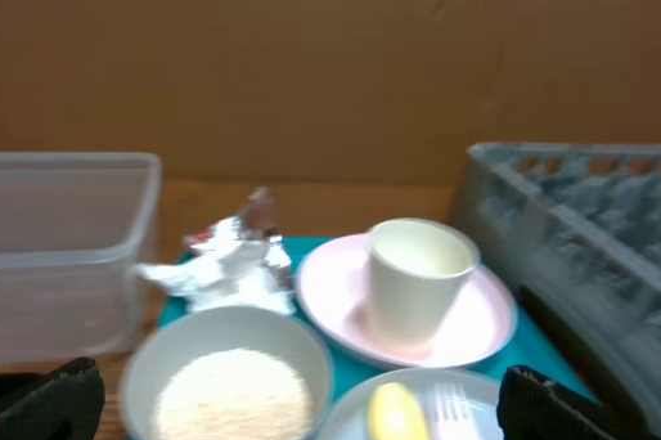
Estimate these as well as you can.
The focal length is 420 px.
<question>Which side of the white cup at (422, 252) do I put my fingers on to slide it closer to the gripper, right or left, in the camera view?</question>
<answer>right</answer>
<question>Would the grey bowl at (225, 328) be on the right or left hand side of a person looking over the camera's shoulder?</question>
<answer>left</answer>
